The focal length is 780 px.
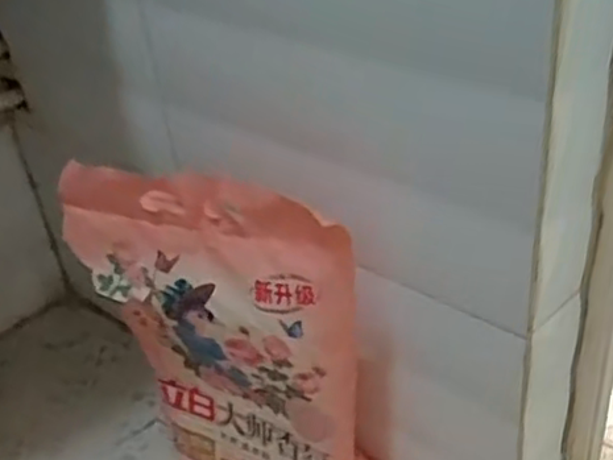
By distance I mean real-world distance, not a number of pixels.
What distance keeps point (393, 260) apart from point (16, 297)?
77.7 centimetres

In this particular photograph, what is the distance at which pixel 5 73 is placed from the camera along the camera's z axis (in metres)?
1.139

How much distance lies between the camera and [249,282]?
72.0 cm

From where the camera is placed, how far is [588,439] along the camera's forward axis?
800 millimetres

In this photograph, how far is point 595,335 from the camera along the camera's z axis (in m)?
0.727

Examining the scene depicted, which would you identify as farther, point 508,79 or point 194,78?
point 194,78

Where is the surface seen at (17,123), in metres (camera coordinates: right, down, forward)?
(-0.399, -0.142, 1.172)

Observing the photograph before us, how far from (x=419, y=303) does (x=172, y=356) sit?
0.325 m

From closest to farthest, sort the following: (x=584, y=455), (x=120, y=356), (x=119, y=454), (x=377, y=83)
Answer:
(x=377, y=83) < (x=584, y=455) < (x=119, y=454) < (x=120, y=356)

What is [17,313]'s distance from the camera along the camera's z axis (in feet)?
4.197

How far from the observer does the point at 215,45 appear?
785mm

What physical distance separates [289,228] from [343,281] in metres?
0.065

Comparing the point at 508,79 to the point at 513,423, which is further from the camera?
the point at 513,423

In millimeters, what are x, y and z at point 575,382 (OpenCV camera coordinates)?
(272, 155, 755)

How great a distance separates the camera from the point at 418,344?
2.473ft

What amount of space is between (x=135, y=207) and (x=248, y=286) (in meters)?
0.130

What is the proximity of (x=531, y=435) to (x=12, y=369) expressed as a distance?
2.614ft

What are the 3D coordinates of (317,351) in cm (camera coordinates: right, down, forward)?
(1.1, 11.4, 72.0)

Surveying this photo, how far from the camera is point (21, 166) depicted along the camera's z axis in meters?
1.212

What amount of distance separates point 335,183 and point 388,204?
0.201 feet

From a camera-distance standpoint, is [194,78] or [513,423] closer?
[513,423]

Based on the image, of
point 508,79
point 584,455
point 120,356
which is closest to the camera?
point 508,79

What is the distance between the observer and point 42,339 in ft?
4.158
